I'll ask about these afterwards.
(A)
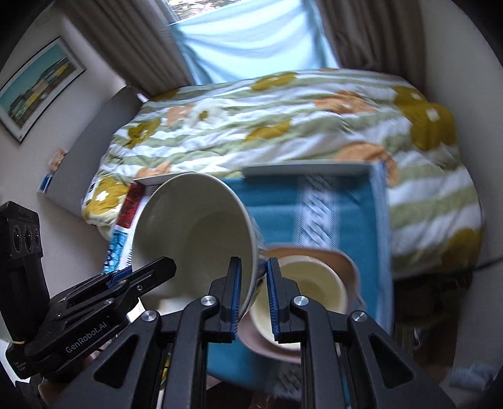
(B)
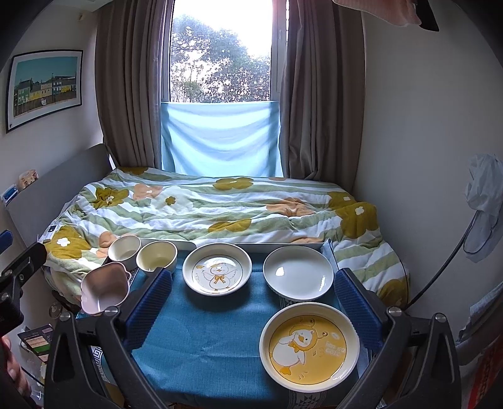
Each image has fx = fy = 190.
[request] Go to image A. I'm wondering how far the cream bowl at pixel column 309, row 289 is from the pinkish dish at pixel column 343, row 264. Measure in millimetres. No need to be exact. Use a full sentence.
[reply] From the pinkish dish at pixel column 343, row 264 to the cream bowl at pixel column 309, row 289 it is 55 millimetres.
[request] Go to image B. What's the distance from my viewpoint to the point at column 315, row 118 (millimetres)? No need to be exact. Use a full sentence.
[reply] From the lens, the point at column 315, row 118 is about 1264 millimetres away.
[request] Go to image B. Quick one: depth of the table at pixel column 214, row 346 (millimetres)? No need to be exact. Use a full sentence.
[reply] Relative to the camera, the table at pixel column 214, row 346 sits at a depth of 321 millimetres.
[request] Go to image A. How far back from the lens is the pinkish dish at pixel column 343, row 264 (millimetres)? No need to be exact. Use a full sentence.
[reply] The pinkish dish at pixel column 343, row 264 lies at roughly 219 millimetres from the camera.
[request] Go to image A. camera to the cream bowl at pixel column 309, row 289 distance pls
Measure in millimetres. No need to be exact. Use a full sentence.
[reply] The camera sees the cream bowl at pixel column 309, row 289 at a depth of 234 millimetres.
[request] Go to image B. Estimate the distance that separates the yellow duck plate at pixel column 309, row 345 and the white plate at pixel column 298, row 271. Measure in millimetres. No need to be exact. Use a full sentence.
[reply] As the crow flies, the yellow duck plate at pixel column 309, row 345 to the white plate at pixel column 298, row 271 is 214 millimetres.
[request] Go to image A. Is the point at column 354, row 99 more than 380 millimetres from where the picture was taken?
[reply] yes
